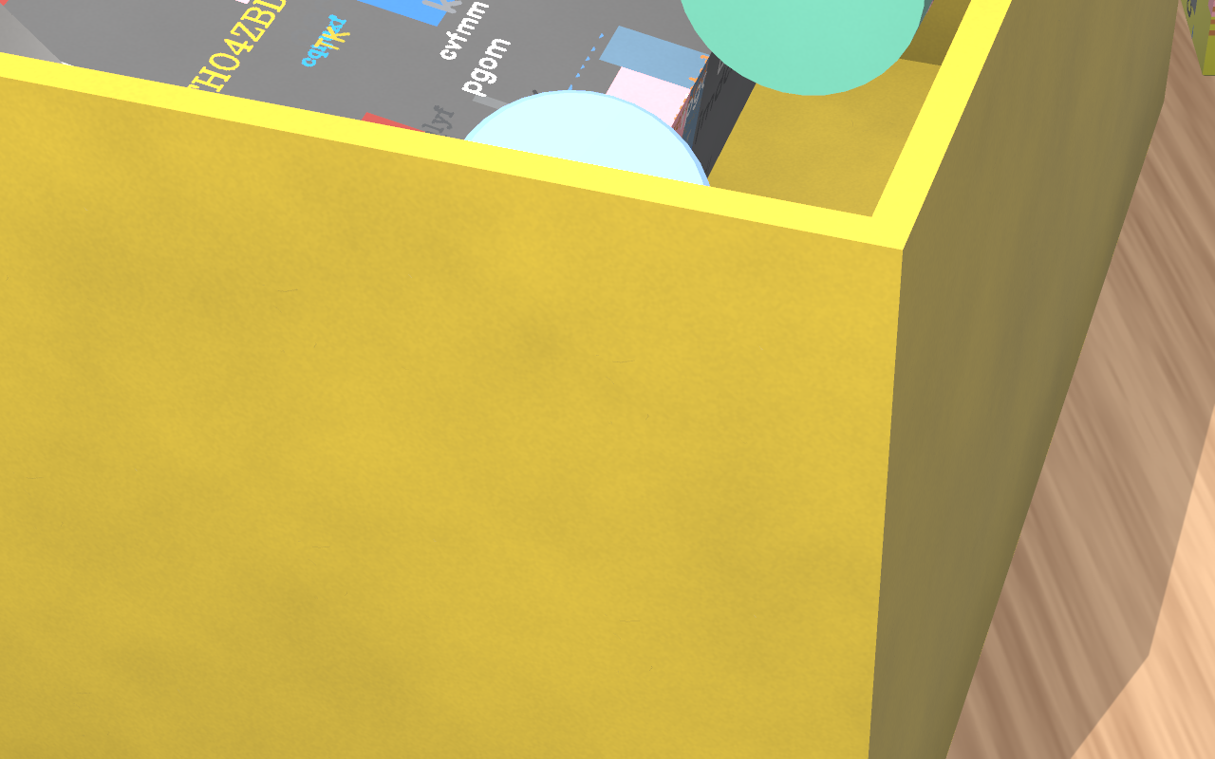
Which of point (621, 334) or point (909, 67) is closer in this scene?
point (621, 334)

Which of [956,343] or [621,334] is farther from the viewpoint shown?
[956,343]

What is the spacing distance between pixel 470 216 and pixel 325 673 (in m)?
0.10

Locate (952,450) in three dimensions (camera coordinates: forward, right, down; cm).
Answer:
(39.5, 5.4, 1.1)

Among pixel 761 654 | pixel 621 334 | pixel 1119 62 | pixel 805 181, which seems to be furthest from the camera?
pixel 805 181

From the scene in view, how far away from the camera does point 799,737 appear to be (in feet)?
1.24

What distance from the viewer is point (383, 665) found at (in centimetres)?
40.1

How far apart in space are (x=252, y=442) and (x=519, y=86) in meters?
0.14

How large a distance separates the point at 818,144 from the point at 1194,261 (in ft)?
0.32

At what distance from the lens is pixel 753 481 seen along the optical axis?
0.35 m

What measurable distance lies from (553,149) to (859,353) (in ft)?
0.35

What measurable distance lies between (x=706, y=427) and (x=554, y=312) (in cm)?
2.6

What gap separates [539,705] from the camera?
394 millimetres

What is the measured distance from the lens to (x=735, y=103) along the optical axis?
56.5 cm

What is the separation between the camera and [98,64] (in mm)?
482

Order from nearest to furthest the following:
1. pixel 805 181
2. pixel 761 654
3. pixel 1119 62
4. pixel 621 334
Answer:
pixel 621 334, pixel 761 654, pixel 1119 62, pixel 805 181

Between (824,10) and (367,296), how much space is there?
0.515 feet

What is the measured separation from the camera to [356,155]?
33.5 cm

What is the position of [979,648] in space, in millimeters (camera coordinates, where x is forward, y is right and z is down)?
(489, 72, 52)

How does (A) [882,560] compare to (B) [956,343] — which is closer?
(A) [882,560]

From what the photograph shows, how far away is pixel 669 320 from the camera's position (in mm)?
335

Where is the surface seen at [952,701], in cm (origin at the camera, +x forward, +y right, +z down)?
(46.5, 6.4, 6.0)

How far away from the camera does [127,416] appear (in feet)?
1.26
